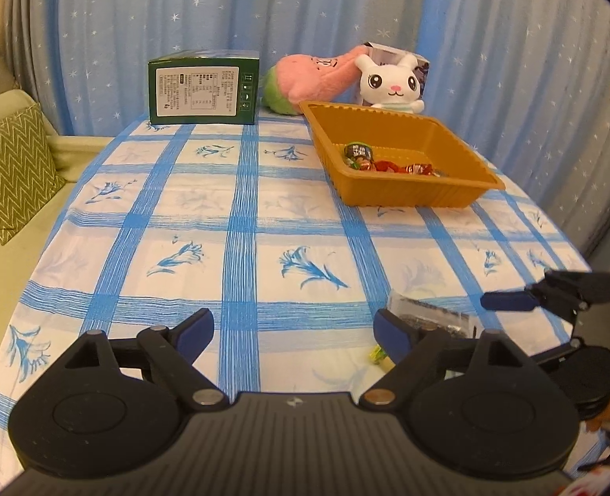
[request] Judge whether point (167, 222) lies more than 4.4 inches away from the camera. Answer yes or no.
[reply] yes
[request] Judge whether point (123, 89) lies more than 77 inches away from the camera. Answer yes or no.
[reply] no
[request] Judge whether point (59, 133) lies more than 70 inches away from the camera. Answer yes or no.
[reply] no
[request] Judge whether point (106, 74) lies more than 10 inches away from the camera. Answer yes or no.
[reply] yes
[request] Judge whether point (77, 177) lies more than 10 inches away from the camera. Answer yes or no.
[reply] yes
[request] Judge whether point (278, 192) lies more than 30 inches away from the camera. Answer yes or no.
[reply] no
